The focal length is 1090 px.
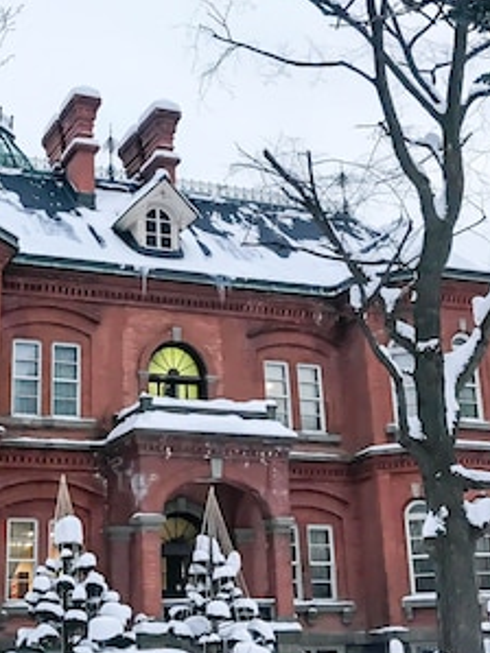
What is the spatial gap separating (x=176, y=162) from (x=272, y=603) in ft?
41.6

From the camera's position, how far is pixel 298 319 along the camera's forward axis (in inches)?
1130

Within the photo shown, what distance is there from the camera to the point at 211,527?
20.9 m

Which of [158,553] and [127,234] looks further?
[127,234]

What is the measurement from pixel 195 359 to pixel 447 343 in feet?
22.1

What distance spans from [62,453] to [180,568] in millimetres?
4513

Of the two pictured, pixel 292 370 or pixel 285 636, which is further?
pixel 292 370

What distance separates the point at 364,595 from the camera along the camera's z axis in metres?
27.6

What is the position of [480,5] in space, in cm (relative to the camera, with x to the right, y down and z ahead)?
(227, -311, 1049)

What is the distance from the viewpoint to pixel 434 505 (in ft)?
37.7

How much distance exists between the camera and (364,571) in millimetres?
27778

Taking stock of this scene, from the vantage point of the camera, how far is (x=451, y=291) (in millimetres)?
29314

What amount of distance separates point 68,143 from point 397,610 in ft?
48.8

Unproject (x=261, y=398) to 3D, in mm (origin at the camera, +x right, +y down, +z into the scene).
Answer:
(395, 1801, 27709)

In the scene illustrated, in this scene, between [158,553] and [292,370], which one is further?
[292,370]

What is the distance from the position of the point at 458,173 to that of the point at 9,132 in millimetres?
23260

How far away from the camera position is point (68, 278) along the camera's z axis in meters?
26.1

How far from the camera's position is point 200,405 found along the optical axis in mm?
24878

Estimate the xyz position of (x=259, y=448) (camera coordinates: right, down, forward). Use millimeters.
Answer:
(301, 2740, 24852)

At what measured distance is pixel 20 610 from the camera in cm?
2356

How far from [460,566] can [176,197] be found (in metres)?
18.3
